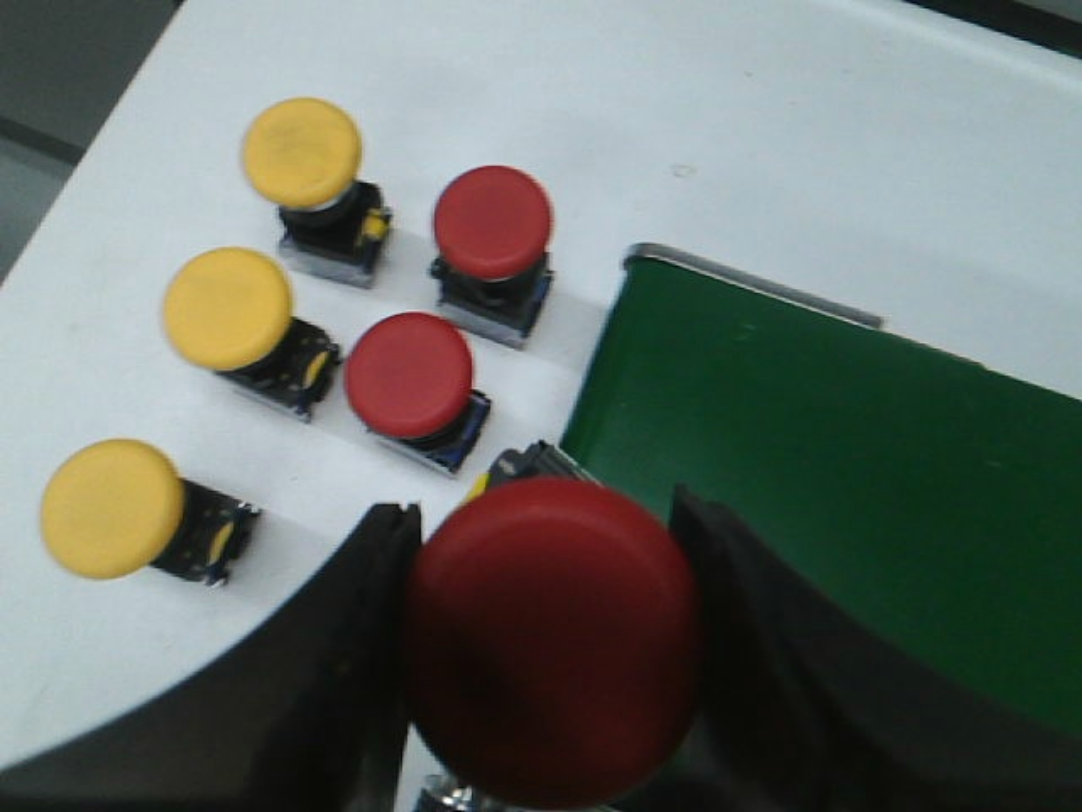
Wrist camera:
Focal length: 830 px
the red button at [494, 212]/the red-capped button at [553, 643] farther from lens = The red button
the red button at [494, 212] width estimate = 3.6 cm
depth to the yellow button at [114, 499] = 22.8 cm
